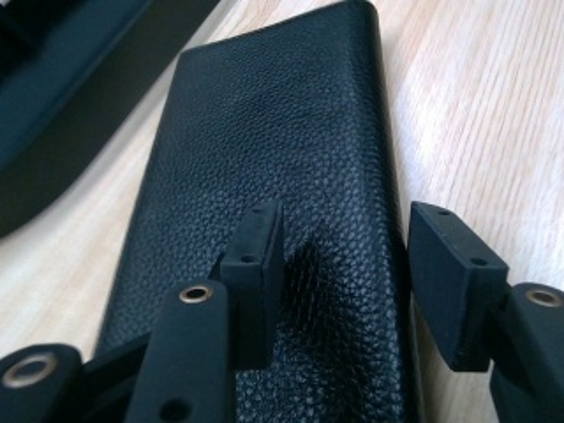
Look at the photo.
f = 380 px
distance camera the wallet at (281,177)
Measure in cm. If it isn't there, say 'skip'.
11.6
